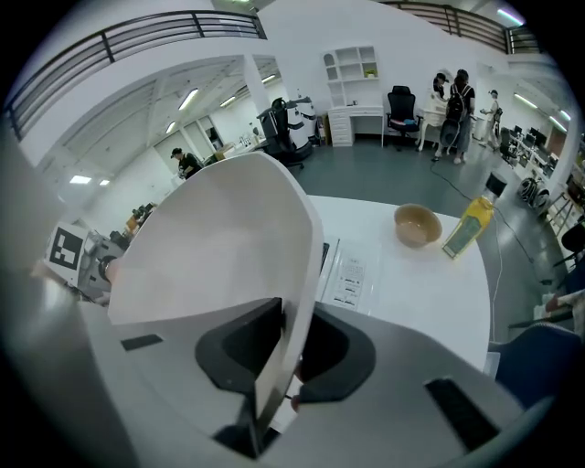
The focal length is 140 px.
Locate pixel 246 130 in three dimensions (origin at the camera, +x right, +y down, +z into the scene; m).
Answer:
(-2.569, -5.311, 6.068)

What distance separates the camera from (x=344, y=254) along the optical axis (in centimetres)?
30.9

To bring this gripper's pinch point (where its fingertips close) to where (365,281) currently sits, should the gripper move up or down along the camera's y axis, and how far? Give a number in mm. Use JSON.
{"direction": "down", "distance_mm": 49}

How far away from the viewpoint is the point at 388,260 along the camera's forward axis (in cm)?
26.8

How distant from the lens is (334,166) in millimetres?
2058

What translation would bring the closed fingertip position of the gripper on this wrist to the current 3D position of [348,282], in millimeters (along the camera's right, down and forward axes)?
(116, 52, 157)

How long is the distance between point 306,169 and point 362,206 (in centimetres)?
205.8

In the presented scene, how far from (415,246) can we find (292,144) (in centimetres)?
208.0

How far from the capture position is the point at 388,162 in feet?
5.932

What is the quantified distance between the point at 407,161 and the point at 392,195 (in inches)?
40.40

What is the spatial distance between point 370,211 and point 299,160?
245.8 cm

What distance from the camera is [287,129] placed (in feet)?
5.711

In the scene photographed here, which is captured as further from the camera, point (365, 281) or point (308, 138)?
point (308, 138)

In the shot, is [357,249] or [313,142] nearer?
[357,249]

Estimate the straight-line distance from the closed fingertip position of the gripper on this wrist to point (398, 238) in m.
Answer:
0.316

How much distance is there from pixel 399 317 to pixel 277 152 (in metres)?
2.103

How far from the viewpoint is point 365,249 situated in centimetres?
30.3

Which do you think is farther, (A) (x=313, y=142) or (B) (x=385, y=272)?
(A) (x=313, y=142)

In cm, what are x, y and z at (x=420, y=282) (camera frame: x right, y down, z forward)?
(25.4, 10.5, 21.6)

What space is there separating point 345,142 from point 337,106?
0.801 meters

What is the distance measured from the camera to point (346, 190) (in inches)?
63.79

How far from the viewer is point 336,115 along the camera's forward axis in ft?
6.798

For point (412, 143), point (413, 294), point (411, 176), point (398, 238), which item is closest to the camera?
point (413, 294)

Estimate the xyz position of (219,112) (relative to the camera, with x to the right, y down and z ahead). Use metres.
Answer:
(-3.839, -6.036, 5.204)

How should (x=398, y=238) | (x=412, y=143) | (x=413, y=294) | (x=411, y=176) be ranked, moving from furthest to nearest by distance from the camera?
(x=412, y=143), (x=411, y=176), (x=398, y=238), (x=413, y=294)

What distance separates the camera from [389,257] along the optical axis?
273mm
